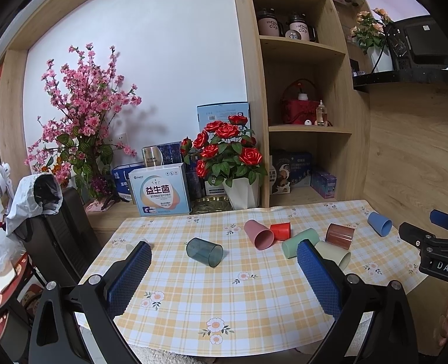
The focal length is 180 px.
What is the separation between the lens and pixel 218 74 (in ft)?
2.936

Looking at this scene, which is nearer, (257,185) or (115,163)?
(257,185)

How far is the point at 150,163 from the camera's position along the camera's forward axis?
0.890 m

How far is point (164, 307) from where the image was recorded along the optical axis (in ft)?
1.136

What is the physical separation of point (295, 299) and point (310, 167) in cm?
82.0

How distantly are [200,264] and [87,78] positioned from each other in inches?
42.59

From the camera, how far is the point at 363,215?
61.6cm

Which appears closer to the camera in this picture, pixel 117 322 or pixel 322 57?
pixel 117 322

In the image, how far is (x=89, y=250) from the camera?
692mm

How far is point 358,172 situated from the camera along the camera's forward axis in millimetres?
702

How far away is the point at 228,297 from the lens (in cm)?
37.8

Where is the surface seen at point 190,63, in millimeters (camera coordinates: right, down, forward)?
(-191, -688, 868)

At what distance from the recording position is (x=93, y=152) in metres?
0.899

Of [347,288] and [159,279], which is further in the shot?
[159,279]

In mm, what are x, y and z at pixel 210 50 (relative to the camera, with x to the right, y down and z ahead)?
(-75, -759, 842)

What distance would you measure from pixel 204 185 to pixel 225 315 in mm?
746

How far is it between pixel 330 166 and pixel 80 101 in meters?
1.403

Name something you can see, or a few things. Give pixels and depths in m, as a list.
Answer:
- wooden shelf (306, 130): 0.641 m
- teal translucent cup (204, 252): 0.469 m
